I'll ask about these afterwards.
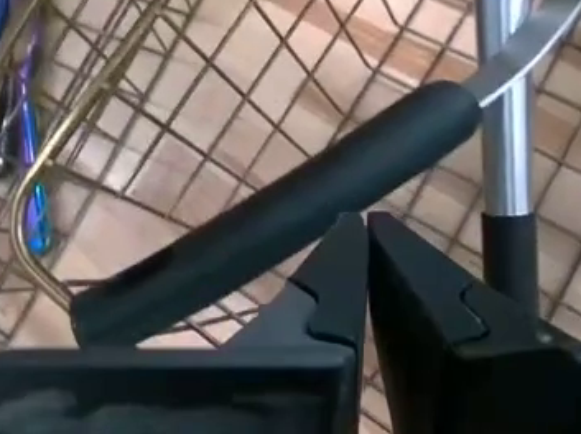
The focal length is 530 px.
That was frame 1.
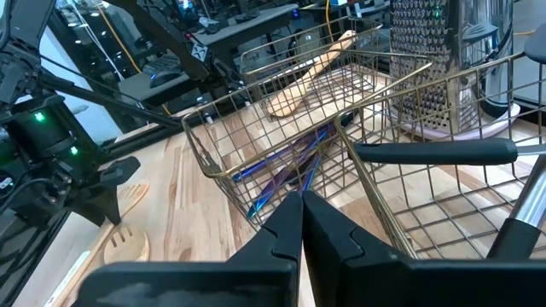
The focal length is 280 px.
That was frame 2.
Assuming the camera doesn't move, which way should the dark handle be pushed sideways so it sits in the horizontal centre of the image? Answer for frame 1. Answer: Right.
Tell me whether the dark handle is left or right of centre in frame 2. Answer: Right.
